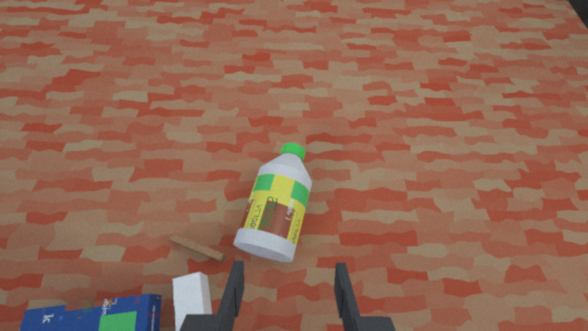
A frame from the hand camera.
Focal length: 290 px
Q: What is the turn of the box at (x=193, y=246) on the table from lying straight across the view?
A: 21°
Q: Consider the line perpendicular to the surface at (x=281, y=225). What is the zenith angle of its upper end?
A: 24°
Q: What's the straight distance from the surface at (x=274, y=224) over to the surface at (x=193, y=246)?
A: 10.1 centimetres
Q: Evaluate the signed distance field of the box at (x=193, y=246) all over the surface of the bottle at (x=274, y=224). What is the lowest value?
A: 1.5 centimetres
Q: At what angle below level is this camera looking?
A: 63°
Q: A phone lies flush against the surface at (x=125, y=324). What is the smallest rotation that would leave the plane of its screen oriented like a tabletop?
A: 0°
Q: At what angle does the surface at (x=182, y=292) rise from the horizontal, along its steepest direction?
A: 0°
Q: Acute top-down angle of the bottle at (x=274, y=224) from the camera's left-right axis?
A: 75°
